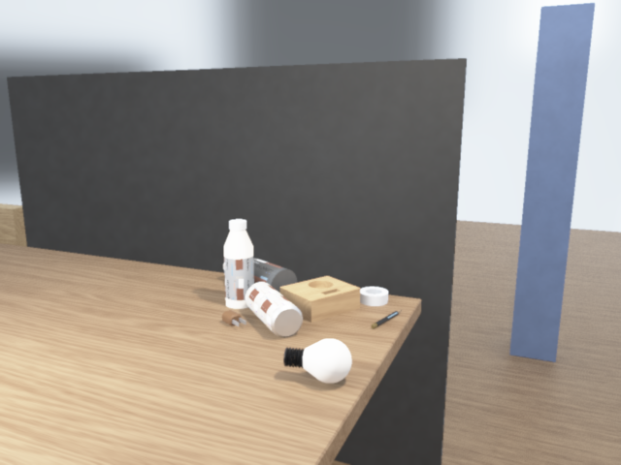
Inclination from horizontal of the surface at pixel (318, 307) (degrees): 90
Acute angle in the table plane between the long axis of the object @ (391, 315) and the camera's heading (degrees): 38
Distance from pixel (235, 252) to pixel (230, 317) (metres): 0.120
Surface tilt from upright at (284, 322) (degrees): 0
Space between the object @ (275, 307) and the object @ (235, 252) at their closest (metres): 0.020
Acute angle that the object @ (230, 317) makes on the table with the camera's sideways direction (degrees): 50
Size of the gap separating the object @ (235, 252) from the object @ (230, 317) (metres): 0.052
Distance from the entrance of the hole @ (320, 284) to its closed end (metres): 0.013
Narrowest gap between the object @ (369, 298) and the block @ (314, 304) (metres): 0.019
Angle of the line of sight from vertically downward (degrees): 78
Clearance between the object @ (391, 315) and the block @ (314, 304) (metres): 0.064
